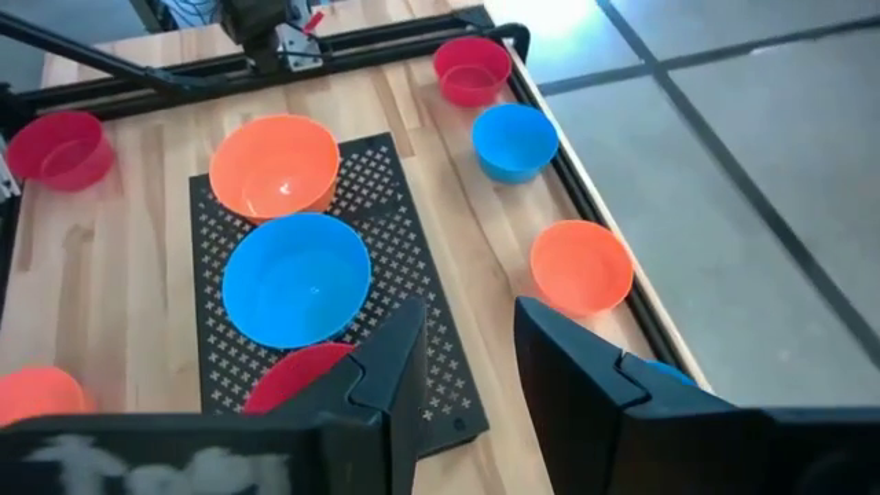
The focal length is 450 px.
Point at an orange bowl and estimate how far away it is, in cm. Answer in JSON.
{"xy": [272, 171], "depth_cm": 46.1}
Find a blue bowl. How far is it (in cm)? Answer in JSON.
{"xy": [297, 267], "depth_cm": 39.9}
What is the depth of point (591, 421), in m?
0.070
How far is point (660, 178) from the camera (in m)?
1.681
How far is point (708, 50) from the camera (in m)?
2.052
